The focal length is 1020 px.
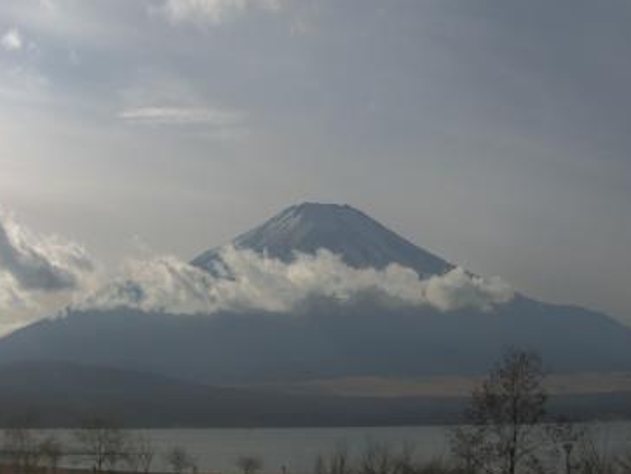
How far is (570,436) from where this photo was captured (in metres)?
27.2

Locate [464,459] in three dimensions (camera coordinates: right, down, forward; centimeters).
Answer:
(447, 667, 3045)

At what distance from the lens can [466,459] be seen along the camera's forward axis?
29785 mm

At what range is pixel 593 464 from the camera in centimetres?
1782

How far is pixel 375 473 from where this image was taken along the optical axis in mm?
35468

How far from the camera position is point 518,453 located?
28948 millimetres

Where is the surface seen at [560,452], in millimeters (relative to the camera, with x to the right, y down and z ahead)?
(7502, 6597, 31100)

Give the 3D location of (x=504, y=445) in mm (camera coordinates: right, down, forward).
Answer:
(5401, 5951, 29005)

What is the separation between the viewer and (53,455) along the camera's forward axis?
2936cm

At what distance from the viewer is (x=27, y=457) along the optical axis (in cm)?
2323

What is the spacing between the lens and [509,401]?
30.0m

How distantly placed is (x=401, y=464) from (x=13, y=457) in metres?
17.1

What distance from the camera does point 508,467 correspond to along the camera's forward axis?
2858 cm
